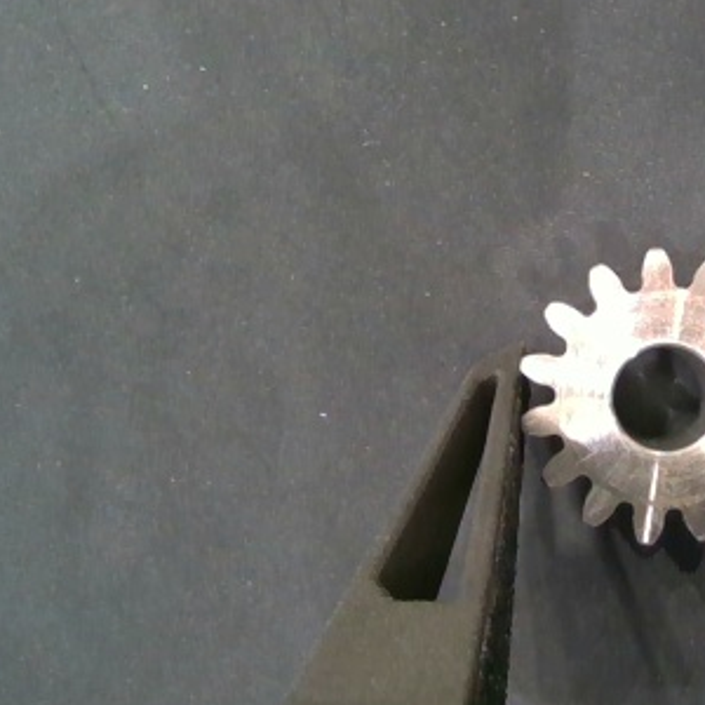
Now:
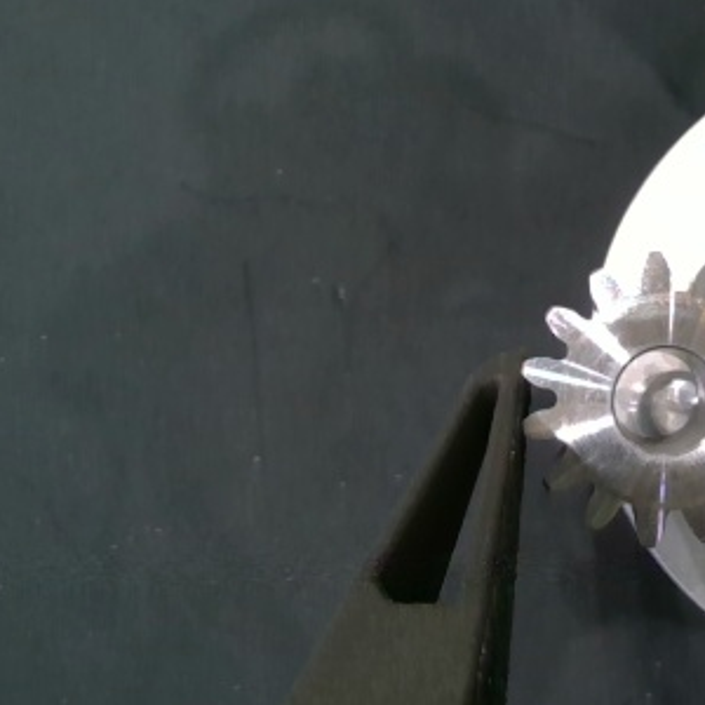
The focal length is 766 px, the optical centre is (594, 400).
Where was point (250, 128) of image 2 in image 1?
out of view
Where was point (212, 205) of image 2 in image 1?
out of view
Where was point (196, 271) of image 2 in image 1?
out of view
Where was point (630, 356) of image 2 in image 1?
moved
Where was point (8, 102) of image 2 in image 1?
out of view
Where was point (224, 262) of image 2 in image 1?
out of view
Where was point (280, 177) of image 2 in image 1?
out of view
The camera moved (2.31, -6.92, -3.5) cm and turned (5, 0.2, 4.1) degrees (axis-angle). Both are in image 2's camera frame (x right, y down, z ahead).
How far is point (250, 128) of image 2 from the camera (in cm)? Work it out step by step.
Match in image 1: out of view, so can't triangulate
Depth by eye ≈ 17.0 cm
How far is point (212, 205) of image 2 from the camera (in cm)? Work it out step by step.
Match in image 1: out of view, so can't triangulate
Depth by eye ≈ 17.0 cm
